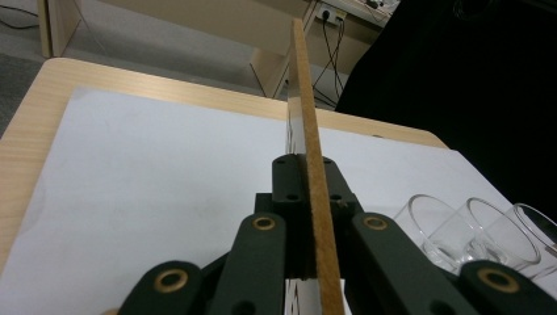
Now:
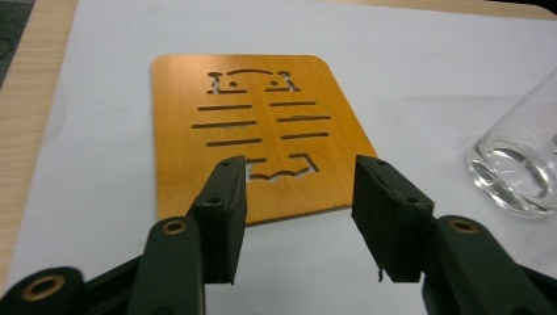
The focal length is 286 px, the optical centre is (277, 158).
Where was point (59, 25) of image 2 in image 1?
[44, 118]
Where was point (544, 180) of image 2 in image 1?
hidden
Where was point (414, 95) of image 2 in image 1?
hidden
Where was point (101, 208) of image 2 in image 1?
[64, 293]
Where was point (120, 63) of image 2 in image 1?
[96, 163]
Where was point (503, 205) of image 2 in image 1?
hidden
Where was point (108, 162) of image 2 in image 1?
[75, 251]
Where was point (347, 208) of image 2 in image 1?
hidden
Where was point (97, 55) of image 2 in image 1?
[78, 154]
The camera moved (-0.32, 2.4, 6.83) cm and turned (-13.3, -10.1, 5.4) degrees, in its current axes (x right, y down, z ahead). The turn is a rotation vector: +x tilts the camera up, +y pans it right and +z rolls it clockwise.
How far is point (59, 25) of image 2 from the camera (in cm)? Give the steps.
Match in image 1: (44, 118)
Lens distortion: small
With the camera's turn undone = (44, 118) rotated by (13.3, 10.1, -5.4) degrees = (104, 75)
Parallax in y = 75 - 25 = 50 px
Pixels from centre = 75 - 158 = -83 px
Depth = (focal length × move down - pixels from centre × move ahead) / parallax = (286 × 2.4 - (-83) × 6.83) / 50 = (686.4 - (-566.89)) / 50 = 1253.29 / 50 = 25.1 cm
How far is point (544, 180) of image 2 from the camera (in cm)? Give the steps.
Match in image 1: hidden, so can't triangulate
Estimated depth ≈ 16.7 cm
